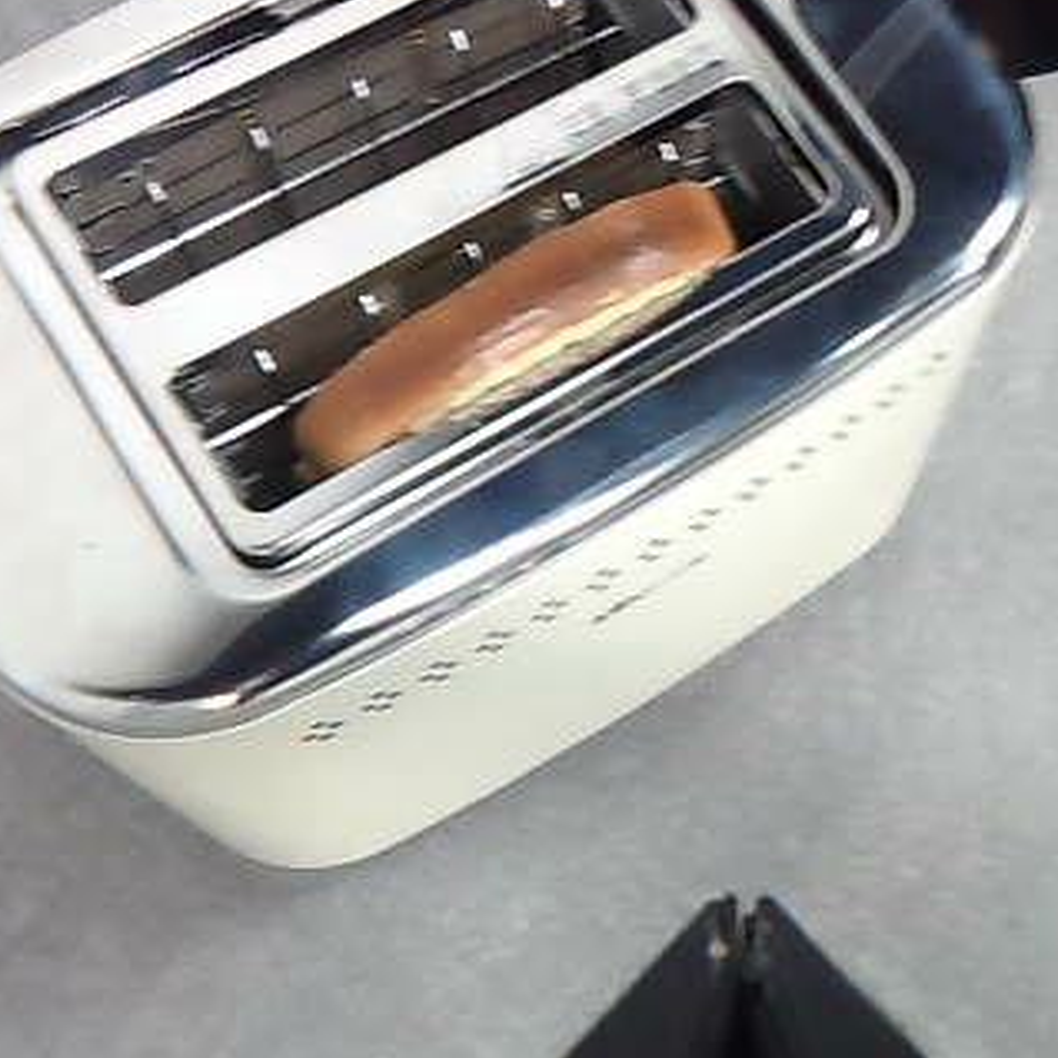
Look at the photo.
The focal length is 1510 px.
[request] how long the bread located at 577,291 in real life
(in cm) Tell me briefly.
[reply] 9.7 centimetres, roughly.
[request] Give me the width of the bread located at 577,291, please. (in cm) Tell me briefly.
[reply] About 2.4 centimetres across.
